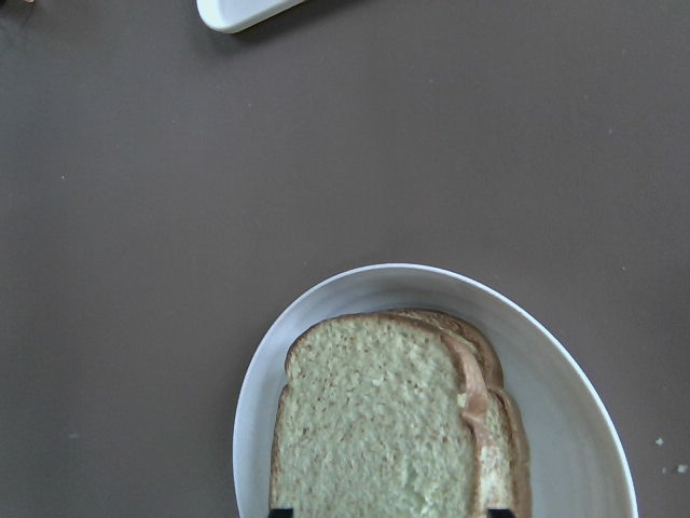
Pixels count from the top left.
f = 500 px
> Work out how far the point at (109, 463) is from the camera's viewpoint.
394mm
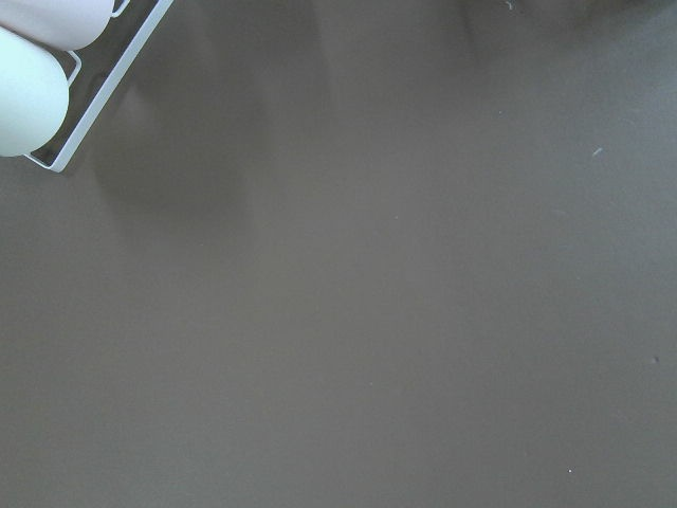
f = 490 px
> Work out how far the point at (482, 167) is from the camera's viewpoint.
387mm
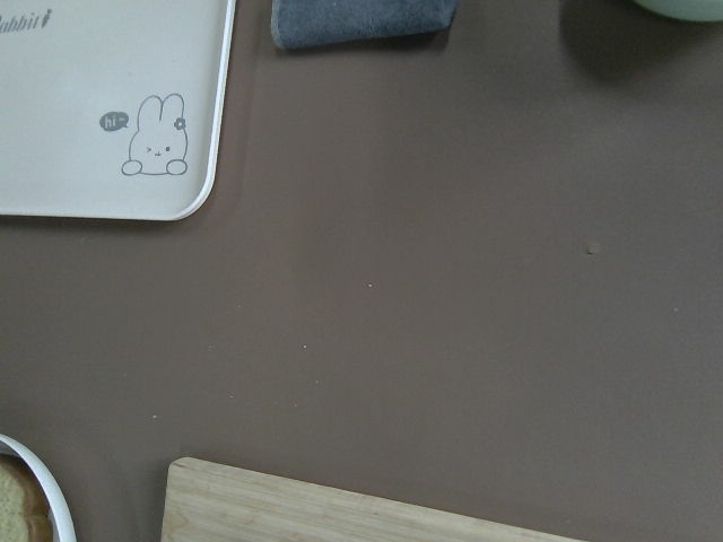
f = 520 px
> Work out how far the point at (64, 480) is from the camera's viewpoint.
387mm
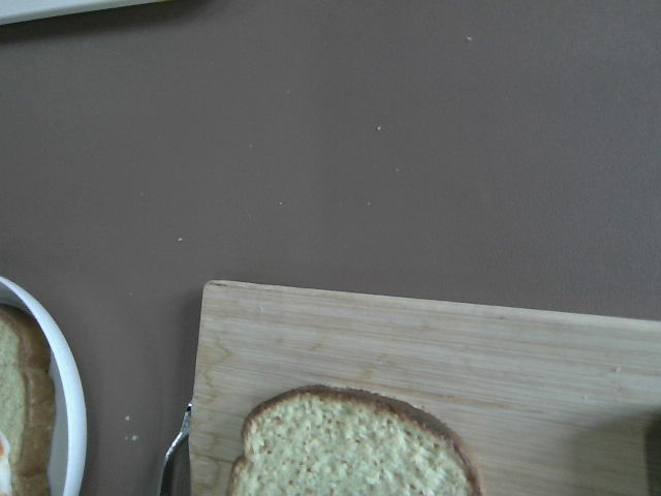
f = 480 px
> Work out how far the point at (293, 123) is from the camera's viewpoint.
256mm
